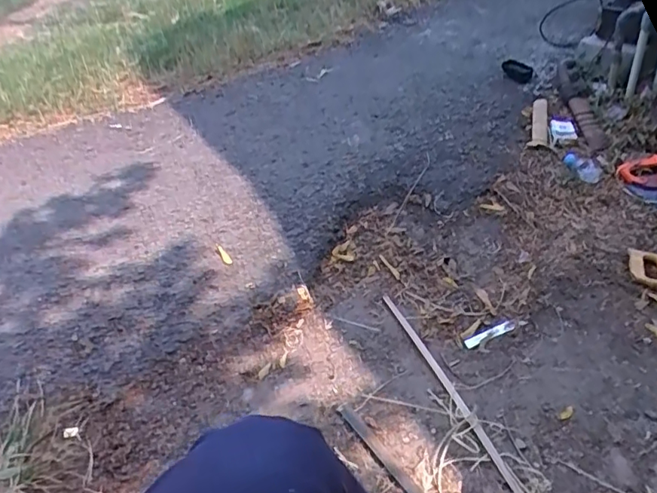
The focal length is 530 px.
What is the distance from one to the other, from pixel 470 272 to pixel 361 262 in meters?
0.268

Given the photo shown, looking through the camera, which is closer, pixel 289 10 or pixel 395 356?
pixel 395 356

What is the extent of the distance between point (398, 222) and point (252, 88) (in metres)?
1.190

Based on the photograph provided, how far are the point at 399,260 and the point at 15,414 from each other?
0.893 m

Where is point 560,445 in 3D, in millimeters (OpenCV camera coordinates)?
(407, 349, 925)

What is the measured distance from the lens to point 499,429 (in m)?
0.951

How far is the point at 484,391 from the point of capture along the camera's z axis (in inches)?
40.11

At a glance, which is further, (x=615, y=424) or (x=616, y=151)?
(x=616, y=151)

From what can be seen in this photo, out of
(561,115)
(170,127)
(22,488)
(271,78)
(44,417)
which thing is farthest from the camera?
(271,78)

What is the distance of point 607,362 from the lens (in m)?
1.056

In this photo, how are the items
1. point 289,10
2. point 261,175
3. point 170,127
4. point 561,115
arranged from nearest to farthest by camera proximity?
point 261,175 → point 561,115 → point 170,127 → point 289,10

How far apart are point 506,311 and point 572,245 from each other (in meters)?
0.287

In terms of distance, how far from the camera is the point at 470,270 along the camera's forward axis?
50.62 inches

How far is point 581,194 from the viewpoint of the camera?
1428 mm

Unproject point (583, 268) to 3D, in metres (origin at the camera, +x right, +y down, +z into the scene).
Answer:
(0.606, 0.053, 1.250)

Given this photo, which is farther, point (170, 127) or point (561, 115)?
point (170, 127)

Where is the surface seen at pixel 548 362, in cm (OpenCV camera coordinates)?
(44.6, 23.5, 107.0)

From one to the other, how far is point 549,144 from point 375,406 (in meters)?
0.996

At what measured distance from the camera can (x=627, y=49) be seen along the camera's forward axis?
160.6cm

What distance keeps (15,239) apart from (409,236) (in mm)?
1070

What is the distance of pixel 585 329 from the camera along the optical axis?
1.124 m

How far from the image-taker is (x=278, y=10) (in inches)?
101.59

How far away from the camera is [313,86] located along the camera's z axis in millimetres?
2005
